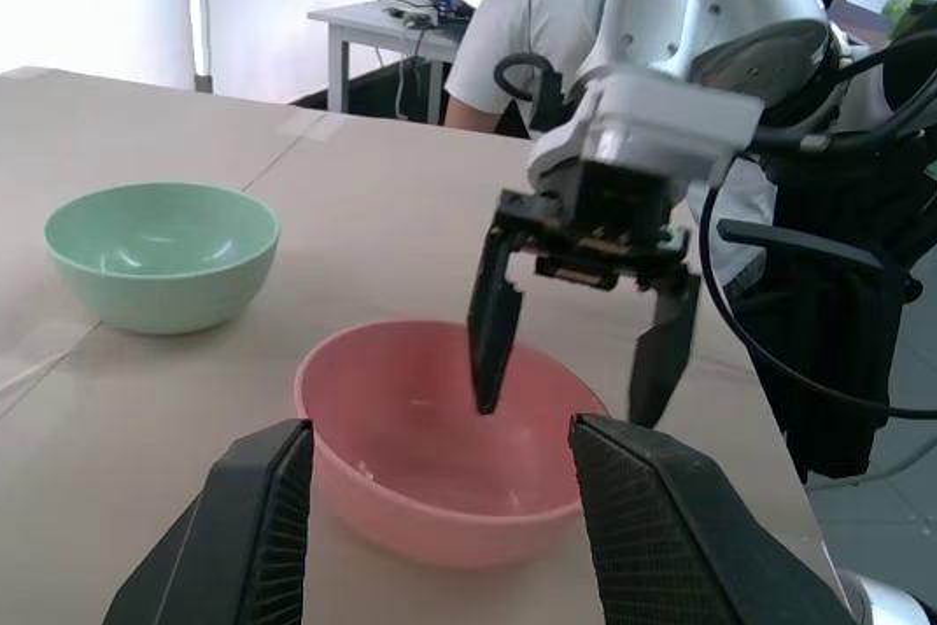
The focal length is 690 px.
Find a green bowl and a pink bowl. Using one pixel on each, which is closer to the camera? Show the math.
Green bowl: at (163, 258), depth ≈ 47.0 cm
Pink bowl: at (447, 485), depth ≈ 31.6 cm
Compare the depths: 31.6 < 47.0
Answer: pink bowl
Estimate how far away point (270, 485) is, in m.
0.076
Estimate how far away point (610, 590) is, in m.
0.088
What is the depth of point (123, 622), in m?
0.063
